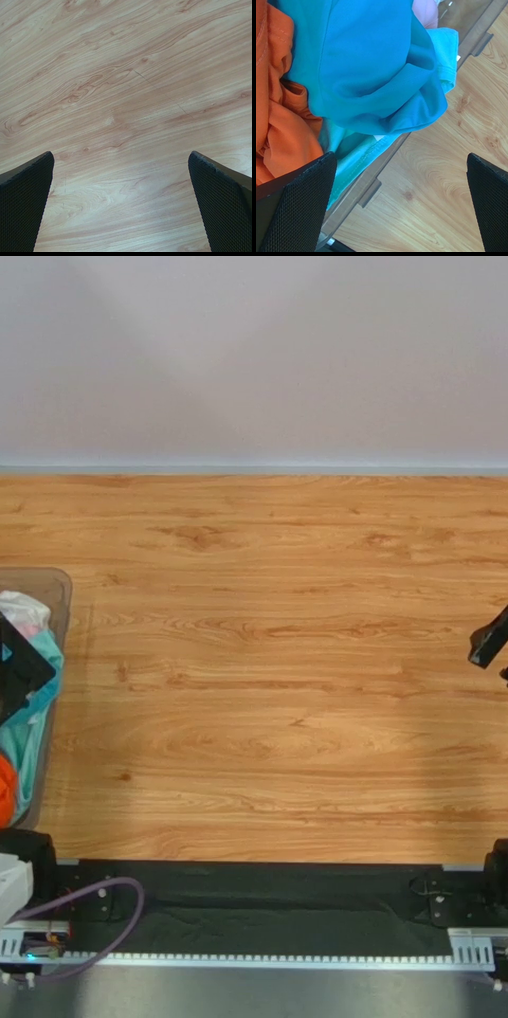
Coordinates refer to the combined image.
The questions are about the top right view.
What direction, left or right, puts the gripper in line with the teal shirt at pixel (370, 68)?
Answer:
left
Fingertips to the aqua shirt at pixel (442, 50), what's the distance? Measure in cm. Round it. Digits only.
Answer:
15
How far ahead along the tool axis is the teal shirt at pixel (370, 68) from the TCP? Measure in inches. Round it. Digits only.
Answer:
3
